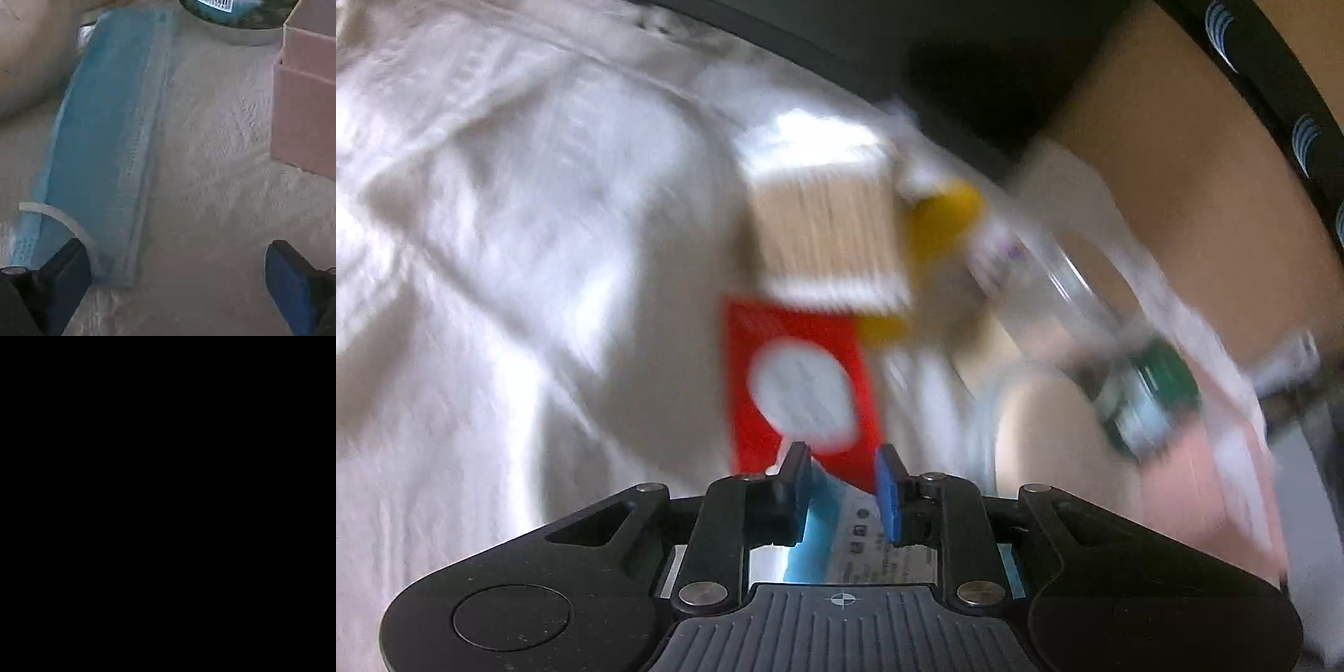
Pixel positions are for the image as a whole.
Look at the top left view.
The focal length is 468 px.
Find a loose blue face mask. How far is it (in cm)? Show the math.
Pixel: (107, 122)
Opposite edges: (50, 132), (153, 149)
Apparent size = sqrt((153 - 50)**2 + (149 - 132)**2) = 104 px
Physical size ~ 4.5 cm
Depth = focal length * physical size / apparent size = 468 * 4.5 / 104 = 20.2 cm
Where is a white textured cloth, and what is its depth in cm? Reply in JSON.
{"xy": [231, 154], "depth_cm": 20.1}
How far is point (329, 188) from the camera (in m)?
0.18
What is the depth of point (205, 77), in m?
0.24
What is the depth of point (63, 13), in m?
0.23
